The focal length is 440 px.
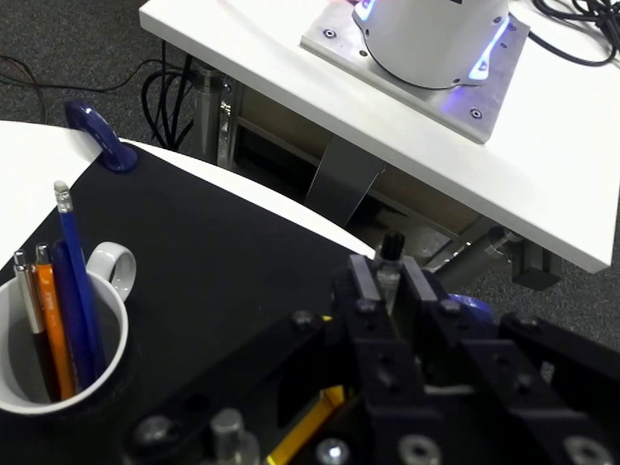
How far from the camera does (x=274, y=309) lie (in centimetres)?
40.2

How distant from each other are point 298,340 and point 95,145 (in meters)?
0.405

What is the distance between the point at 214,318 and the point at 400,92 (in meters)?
0.338

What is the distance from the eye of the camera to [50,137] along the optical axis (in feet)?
1.408

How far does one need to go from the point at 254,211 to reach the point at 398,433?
0.380 metres

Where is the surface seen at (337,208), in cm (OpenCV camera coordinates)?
(4.4, -3.8, 71.9)

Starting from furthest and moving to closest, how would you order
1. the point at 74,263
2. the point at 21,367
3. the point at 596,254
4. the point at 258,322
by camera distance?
the point at 596,254, the point at 258,322, the point at 21,367, the point at 74,263

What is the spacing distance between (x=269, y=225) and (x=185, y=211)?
8.3cm

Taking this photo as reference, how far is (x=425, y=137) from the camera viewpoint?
0.516m

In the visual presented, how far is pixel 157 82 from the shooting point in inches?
54.46

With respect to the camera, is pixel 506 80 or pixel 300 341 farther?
pixel 506 80

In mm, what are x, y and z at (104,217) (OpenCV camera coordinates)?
(-191, -14, 403)

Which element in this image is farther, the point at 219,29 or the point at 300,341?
the point at 219,29

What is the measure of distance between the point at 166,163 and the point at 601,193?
1.648ft

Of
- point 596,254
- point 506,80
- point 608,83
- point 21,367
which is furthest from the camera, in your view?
point 608,83

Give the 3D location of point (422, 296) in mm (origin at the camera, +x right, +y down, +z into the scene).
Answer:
(34, 20, 137)

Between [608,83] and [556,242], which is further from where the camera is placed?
[608,83]

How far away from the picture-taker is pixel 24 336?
0.300 meters

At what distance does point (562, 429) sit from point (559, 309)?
1.500 m

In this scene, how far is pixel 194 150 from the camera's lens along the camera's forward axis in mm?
692

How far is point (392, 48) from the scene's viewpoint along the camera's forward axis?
51.1 centimetres

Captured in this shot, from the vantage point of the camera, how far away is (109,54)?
55.46 inches

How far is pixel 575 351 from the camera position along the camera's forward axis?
0.111 meters
